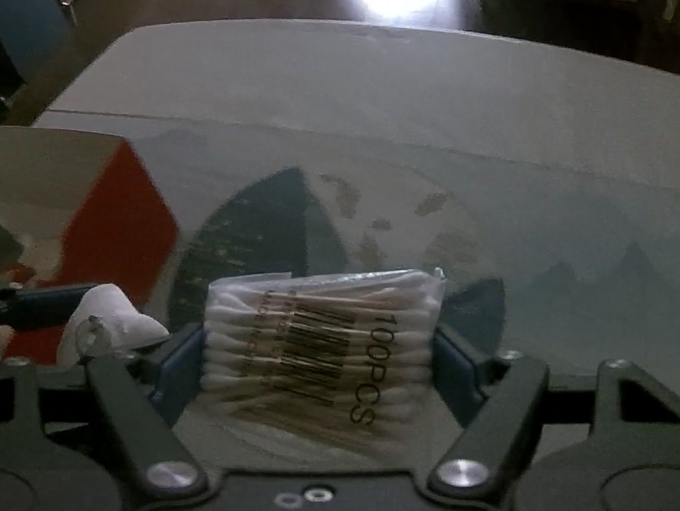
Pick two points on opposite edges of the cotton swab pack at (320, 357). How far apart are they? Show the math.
Real size ≈ 4.6 cm
Opposite edges: (315, 439), (326, 275)
Apparent size = √((326 - 315)² + (439 - 275)²) = 164 px
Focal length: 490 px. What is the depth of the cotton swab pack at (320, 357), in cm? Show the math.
Distance = focal length · real size / apparent size = 490 · 4.6 / 164 = 13.7 cm
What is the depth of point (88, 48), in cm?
212.2
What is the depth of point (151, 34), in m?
0.611
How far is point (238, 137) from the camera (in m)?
0.457
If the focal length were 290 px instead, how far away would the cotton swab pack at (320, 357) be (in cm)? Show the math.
Distance = focal length · real size / apparent size = 290 · 4.6 / 164 = 8.1 cm
